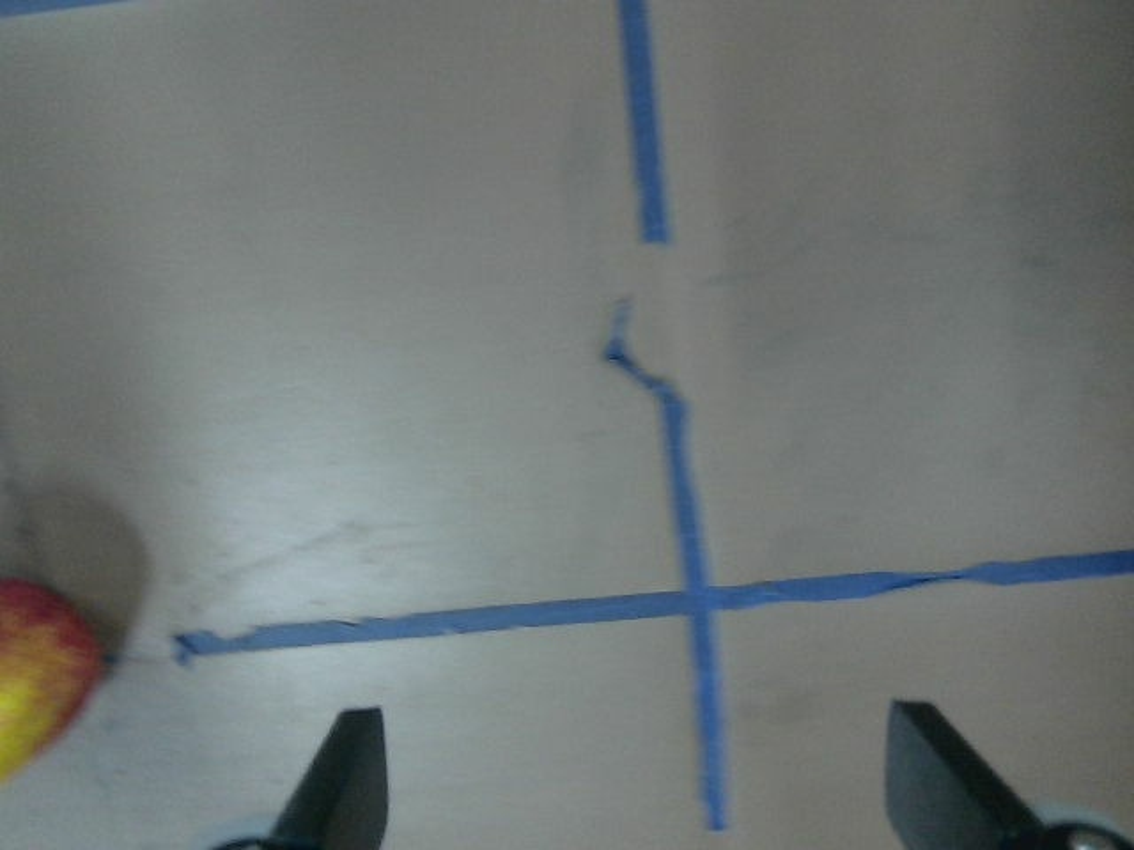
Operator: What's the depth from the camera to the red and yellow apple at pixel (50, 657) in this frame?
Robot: ~29 cm
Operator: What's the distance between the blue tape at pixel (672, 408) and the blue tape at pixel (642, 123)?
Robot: ~10 cm
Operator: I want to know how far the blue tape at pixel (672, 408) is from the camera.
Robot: ~30 cm
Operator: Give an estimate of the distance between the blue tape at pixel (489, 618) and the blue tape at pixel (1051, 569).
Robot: ~21 cm
